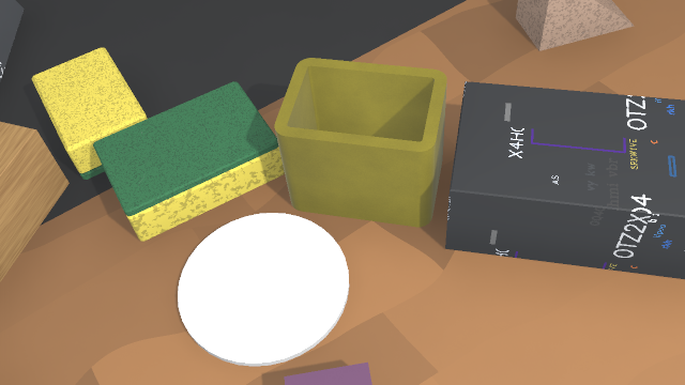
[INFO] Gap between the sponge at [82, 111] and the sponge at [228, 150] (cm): 0.6
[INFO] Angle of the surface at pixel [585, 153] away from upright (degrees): 90
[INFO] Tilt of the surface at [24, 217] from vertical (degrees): 0
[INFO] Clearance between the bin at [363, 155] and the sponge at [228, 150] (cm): 0.9
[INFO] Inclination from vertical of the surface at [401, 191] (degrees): 0
